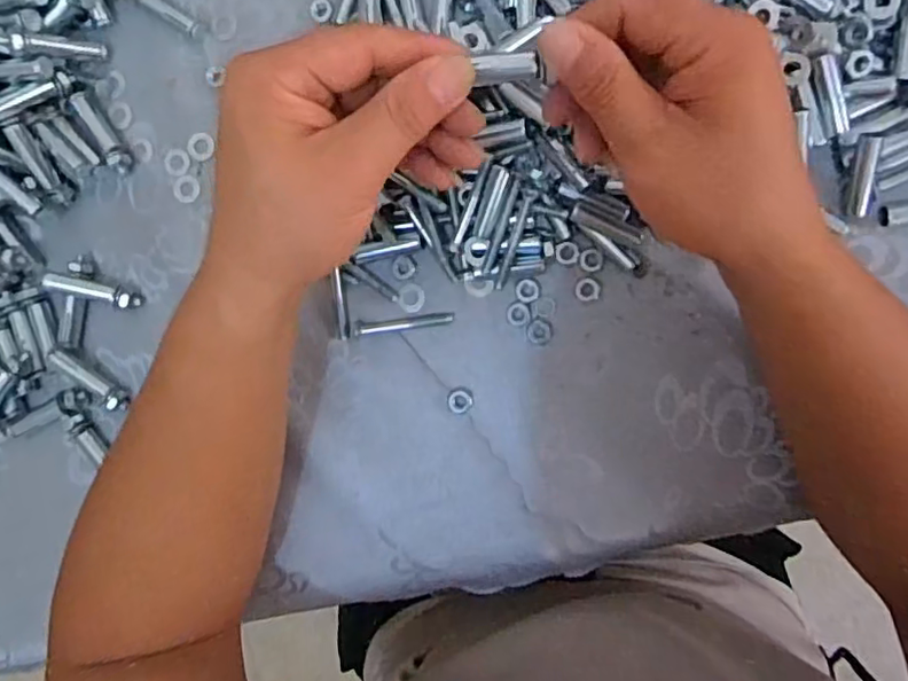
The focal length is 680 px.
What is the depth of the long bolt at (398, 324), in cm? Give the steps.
Opposite edges: (353, 329), (454, 317)
Physical size ~ 5.7 cm
Size in pixels = sqrt((454 - 353)**2 + (329 - 317)**2) = 102 px
Depth = focal length * physical size / size in pixels = 680 * 5.7 / 102 = 38.0 cm
